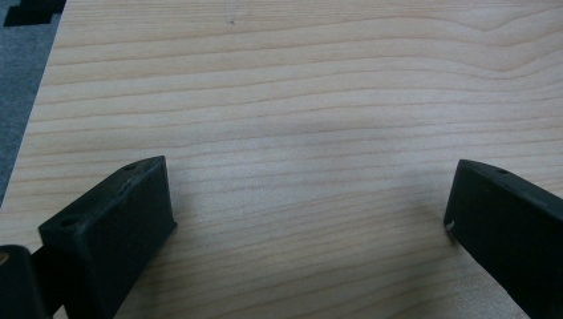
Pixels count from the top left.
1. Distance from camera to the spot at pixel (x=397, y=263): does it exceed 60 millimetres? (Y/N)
Y
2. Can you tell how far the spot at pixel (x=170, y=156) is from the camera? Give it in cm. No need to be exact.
About 11 centimetres
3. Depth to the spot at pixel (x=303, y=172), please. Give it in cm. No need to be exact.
About 10 centimetres
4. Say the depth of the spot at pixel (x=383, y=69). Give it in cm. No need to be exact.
About 12 centimetres
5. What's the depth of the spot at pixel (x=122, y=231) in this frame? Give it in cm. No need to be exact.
About 6 centimetres
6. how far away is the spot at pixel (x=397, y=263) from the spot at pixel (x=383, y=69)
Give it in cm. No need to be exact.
About 8 centimetres
